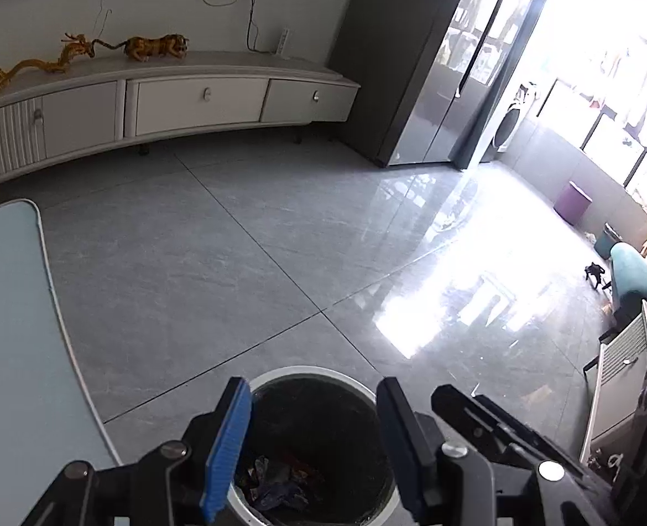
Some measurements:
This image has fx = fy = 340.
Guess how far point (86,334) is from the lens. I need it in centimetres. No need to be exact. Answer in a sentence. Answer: From where the picture was taken, point (86,334) is about 62 cm away.
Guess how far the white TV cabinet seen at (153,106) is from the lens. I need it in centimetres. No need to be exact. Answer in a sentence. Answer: From where the picture was taken, the white TV cabinet seen at (153,106) is about 102 cm away.
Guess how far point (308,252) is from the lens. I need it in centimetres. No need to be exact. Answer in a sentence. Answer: From where the picture was taken, point (308,252) is about 107 cm away.
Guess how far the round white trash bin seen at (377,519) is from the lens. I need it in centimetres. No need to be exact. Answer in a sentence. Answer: From where the picture was taken, the round white trash bin seen at (377,519) is about 32 cm away.
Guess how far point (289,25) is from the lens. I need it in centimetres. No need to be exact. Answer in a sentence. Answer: From where the picture was taken, point (289,25) is about 143 cm away.
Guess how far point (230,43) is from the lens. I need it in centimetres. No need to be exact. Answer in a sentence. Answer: From where the picture was taken, point (230,43) is about 131 cm away.
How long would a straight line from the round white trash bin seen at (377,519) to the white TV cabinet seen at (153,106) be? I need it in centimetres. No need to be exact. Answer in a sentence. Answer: The real-world distance between the round white trash bin seen at (377,519) and the white TV cabinet seen at (153,106) is approximately 131 cm.
